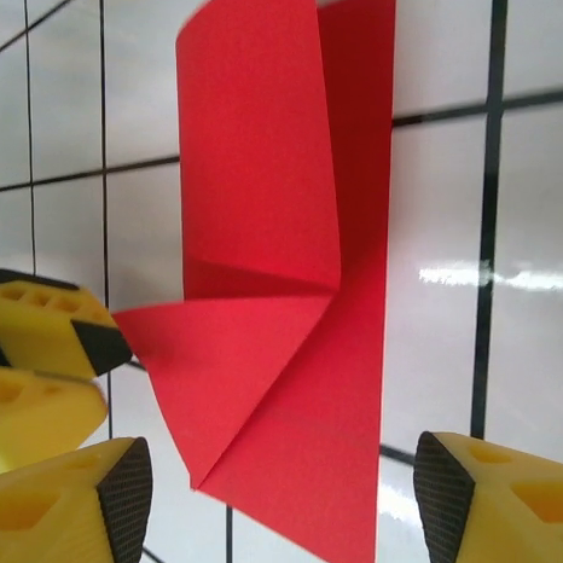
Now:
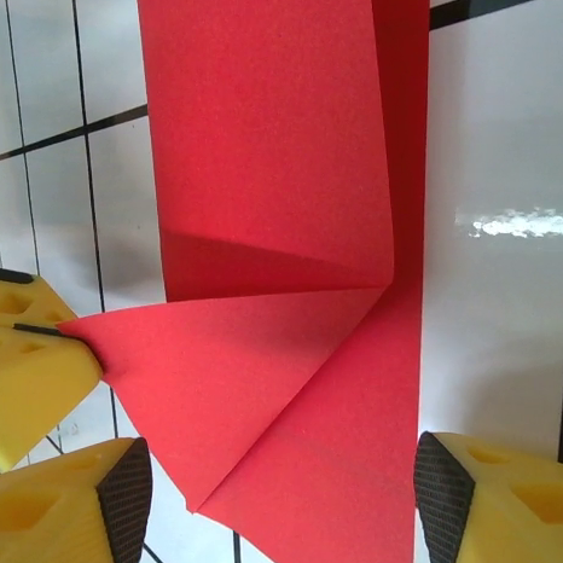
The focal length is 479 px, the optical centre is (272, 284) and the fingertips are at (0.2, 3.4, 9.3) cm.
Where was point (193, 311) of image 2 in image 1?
[203, 308]
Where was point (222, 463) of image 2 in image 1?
[220, 442]
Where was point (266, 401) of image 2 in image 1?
[254, 385]
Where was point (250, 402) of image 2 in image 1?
[242, 387]
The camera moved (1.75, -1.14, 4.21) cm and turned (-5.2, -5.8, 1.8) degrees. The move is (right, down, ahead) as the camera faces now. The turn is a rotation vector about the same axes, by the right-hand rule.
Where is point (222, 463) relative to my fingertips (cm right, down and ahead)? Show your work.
Same point in image 1: (220, 442)
Lens distortion: small
Corrected for the turn = (220, 442) rotated by (5.2, 5.8, -1.8) degrees = (274, 395)
Shift in y = 395 - 463 = -68 px
Pixels from centre = 395 - 284 = 111 px
Depth = (focal length * move down - pixels from centre * move ahead) / shift = (479 * (-1.14) - 111 * 4.21) / (-68) = (-546.06 - 467.31) / (-68) = -1013.37 / (-68) = 14.9 cm
Right of the camera = (x - centre x) * depth / focal length = (222 - 272) * 14.9 / 479 = -1.6 cm
Down from the camera = (y - centre y) * depth / focal length = (463 - 284) * 14.9 / 479 = 5.6 cm
Offset = (right, down, depth) - fingertips = (-1.6, 5.6, 14.9) - (0.2, 3.4, 9.3) = (-1.8, 2.2, 5.6) cm
Between the fingers? no
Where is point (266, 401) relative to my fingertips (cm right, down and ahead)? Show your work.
Same point in image 1: (254, 385)
Lens distortion: small
Corrected for the turn = (254, 385) rotated by (5.2, 5.8, -1.8) degrees = (305, 340)
Shift in y = 340 - 401 = -61 px
Pixels from centre = 340 - 284 = 56 px
Depth = (focal length * move down - pixels from centre * move ahead) / shift = (479 * (-1.14) - 56 * 4.21) / (-61) = (-546.06 - 235.76) / (-61) = -781.82 / (-61) = 12.8 cm
Right of the camera = (x - centre x) * depth / focal length = (266 - 272) * 12.8 / 479 = -0.2 cm
Down from the camera = (y - centre y) * depth / focal length = (401 - 284) * 12.8 / 479 = 3.1 cm
Offset = (right, down, depth) - fingertips = (-0.2, 3.1, 12.8) - (0.2, 3.4, 9.3) = (-0.4, -0.3, 3.5) cm
Between the fingers? no
